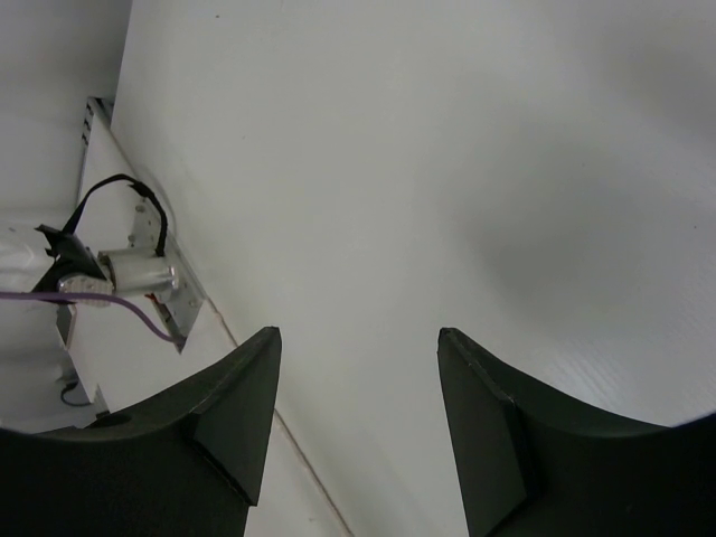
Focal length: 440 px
### Looking at this photo, what's the depth of the point at (x=37, y=48), in centimeters? Return JSON.
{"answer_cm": 63.7}

### Check whether the distance from the camera to the point at (x=651, y=78) is below 30 centimeters. Return JSON.
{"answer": true}

### Ranking the point at (x=275, y=58) and the point at (x=35, y=327) by distance from the camera, which comes out farther? Return JSON.
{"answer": "point at (x=35, y=327)"}

### Give the depth of the point at (x=657, y=399) relative to the camera. (Unit: centimeters) Return JSON.
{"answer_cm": 24.7}

### Give the depth of the point at (x=458, y=367) relative to the camera. (Unit: centimeters) Return JSON.
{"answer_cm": 12.0}

### Find the real distance, not the image one, between the point at (x=35, y=327) and the point at (x=699, y=242). (Unit: centimeters) Return JSON.
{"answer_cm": 129.0}

